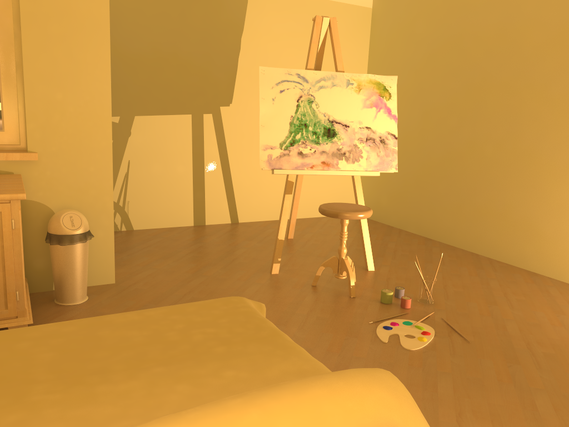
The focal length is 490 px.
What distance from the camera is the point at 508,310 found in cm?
305

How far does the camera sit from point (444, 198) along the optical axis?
463 centimetres

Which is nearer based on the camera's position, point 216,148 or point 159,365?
point 159,365

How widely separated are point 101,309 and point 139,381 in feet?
5.32

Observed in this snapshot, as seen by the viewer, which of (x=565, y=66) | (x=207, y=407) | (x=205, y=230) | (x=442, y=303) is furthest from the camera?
(x=205, y=230)

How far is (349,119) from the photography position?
3.59m

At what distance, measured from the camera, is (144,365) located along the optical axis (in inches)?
53.6

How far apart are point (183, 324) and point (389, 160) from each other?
8.02 feet

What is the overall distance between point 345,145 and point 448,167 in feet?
4.79

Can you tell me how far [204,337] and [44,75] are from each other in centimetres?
200

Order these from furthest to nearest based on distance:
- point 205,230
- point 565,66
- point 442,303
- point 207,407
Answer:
1. point 205,230
2. point 565,66
3. point 442,303
4. point 207,407

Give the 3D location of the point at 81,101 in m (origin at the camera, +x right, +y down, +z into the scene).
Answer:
(-1.19, -0.65, 2.88)

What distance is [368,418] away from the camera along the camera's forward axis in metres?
1.16

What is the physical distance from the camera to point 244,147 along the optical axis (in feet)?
16.3

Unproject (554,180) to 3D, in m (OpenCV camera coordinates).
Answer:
(2.02, -0.24, 3.69)

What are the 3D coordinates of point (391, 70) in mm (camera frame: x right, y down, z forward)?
(1121, -1494, 5165)

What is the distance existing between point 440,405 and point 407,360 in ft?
1.23

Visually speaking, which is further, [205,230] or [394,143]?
[205,230]

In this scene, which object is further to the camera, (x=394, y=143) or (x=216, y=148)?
(x=216, y=148)

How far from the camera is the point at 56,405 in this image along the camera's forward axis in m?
1.16

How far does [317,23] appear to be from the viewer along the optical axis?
3552 millimetres

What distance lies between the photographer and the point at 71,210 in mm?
2771

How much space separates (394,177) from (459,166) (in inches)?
33.9
